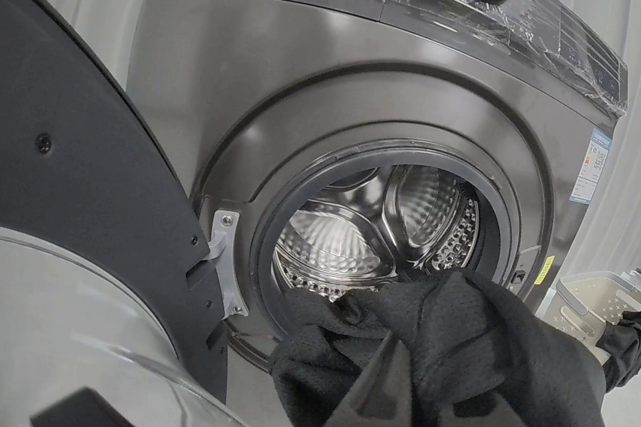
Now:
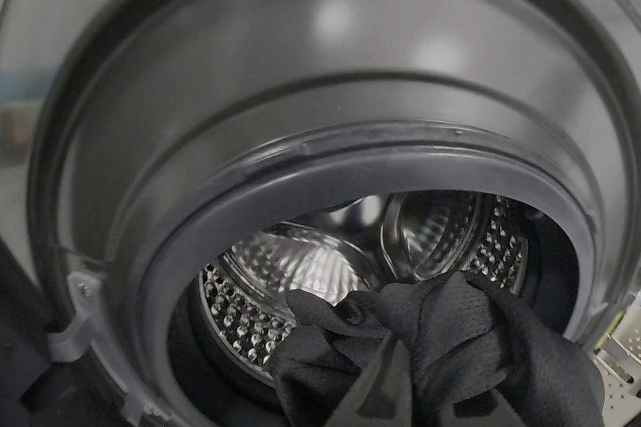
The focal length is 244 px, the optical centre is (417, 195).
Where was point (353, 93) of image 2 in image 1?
[372, 128]
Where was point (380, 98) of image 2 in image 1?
[382, 129]
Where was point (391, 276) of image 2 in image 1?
[391, 243]
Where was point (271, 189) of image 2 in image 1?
[341, 165]
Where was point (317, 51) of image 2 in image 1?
[358, 113]
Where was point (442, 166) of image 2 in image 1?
[408, 156]
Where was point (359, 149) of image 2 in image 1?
[375, 150]
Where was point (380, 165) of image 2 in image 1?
[383, 156]
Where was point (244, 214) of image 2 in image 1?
[329, 175]
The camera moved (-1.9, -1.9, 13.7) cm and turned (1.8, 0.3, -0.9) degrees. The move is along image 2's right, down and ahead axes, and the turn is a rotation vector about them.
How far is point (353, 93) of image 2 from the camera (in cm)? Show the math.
Same point in image 1: (372, 128)
Lens distortion: small
With the camera's turn undone = (372, 128) rotated by (-1.8, -0.3, 0.9) degrees = (372, 135)
Shift in y = 135 − 93 = 42 px
Pixels from centre = 135 − 195 = -60 px
Depth = (focal length × move down − pixels from centre × move ahead) ÷ shift = (244 × (-1.9) − (-60) × 13.7) ÷ 42 = (-463.6 − (-822)) ÷ 42 = 358.4 ÷ 42 = 8.5 cm
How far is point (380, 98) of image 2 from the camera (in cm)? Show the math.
Same point in image 1: (382, 129)
Lens distortion: small
With the camera's turn undone = (382, 129) rotated by (-1.8, -0.3, 0.9) degrees = (382, 137)
Shift in y = 137 − 98 = 39 px
Pixels from centre = 137 − 195 = -58 px
Depth = (focal length × move down − pixels from centre × move ahead) ÷ shift = (244 × (-1.9) − (-58) × 13.7) ÷ 39 = (-463.6 − (-794.6)) ÷ 39 = 331 ÷ 39 = 8.5 cm
